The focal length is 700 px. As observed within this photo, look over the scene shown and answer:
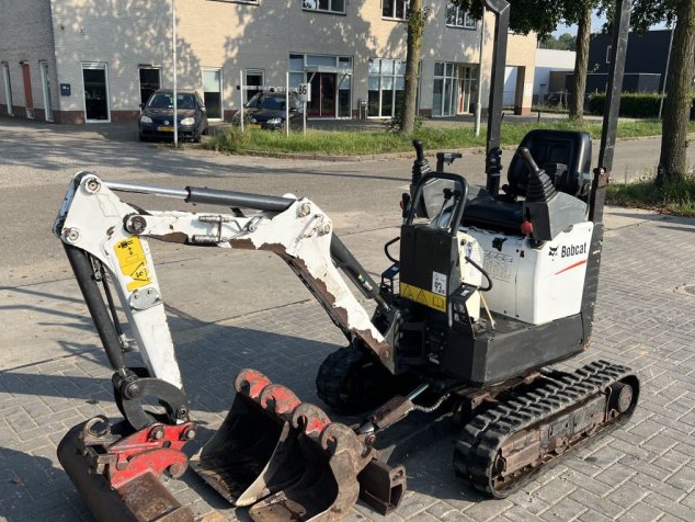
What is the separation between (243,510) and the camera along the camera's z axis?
155 inches

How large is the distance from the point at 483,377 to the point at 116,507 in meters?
2.18

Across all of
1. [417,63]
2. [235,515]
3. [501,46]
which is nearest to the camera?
[235,515]

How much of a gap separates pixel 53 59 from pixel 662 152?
21.8 meters

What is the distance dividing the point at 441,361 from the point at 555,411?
0.77 metres

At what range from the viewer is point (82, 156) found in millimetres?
18984

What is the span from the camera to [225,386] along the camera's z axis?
217 inches

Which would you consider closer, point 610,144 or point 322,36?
point 610,144

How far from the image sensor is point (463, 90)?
1592 inches

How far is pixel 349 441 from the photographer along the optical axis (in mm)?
3809

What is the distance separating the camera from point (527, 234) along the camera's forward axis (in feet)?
14.6

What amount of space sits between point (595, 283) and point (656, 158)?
2028cm

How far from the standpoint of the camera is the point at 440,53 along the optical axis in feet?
123

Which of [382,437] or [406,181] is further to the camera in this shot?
[406,181]

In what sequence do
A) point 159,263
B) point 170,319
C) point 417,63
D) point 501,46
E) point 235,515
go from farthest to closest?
point 417,63 > point 159,263 > point 170,319 > point 501,46 > point 235,515

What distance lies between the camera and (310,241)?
12.7 feet

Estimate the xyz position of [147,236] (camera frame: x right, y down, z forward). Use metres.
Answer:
(-0.97, -0.12, 3.37)

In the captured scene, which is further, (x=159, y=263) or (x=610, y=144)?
(x=159, y=263)

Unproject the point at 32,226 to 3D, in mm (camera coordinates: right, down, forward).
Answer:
(-4909, -538, 10772)

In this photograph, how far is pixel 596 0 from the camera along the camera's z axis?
25804mm

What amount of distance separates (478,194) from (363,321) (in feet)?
5.61

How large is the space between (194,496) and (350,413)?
1316mm

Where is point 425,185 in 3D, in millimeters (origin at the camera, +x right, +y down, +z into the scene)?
(502, -482, 4476)
